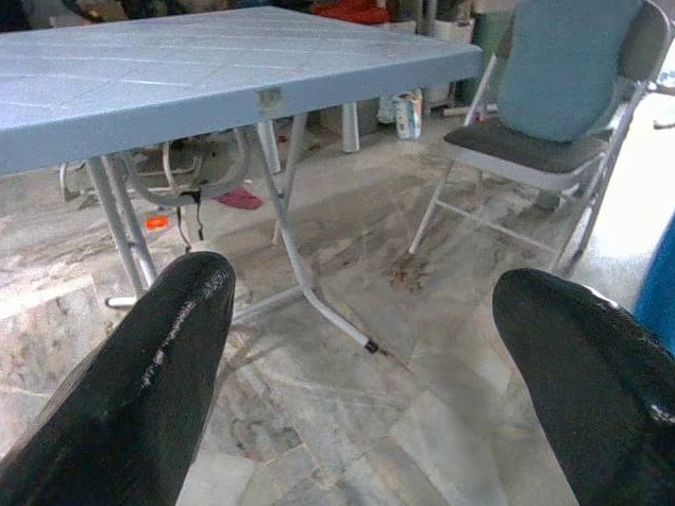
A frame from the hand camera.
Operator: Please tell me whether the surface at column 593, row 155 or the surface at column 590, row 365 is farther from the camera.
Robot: the surface at column 593, row 155
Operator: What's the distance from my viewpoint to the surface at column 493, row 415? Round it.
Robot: 98 centimeters
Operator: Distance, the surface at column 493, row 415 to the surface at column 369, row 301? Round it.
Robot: 46 centimeters
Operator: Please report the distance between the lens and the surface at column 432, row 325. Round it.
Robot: 120 centimeters
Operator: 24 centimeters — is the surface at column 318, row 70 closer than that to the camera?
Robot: no
